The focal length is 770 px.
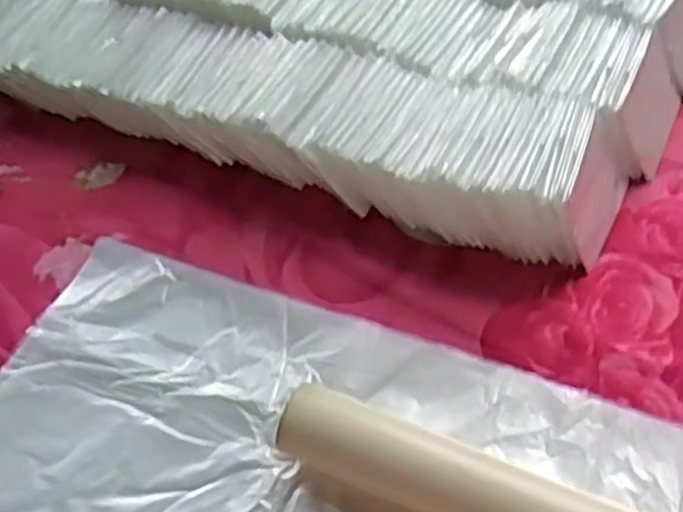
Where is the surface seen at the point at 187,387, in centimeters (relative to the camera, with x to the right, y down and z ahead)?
(-8.5, 7.7, 45.4)

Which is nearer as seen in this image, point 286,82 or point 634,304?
point 634,304

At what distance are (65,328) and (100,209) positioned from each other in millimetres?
96

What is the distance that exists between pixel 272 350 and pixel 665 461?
8.99 inches

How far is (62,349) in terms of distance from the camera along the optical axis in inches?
18.77

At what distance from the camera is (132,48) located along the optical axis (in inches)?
22.38

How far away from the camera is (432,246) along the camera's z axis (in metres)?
0.483

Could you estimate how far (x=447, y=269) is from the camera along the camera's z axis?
18.58 inches

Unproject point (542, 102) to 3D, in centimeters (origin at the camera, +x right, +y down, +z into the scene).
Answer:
(12.6, -9.4, 46.3)

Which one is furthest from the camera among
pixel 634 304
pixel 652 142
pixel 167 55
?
pixel 167 55

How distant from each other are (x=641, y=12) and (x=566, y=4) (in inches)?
1.96

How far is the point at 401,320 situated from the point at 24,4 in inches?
14.96

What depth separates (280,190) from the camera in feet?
1.745

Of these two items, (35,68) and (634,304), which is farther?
(35,68)

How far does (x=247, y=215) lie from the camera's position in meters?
0.526

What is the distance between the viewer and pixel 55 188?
1.829 feet

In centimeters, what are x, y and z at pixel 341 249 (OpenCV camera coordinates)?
(0.3, -0.3, 49.0)

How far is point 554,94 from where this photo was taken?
1.523 ft

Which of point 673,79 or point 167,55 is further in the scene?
point 167,55

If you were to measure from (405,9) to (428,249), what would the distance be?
18.3 cm

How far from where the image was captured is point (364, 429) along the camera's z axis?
37.9cm

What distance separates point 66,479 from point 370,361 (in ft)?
0.571

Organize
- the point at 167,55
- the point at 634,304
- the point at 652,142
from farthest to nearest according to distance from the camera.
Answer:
the point at 167,55
the point at 652,142
the point at 634,304
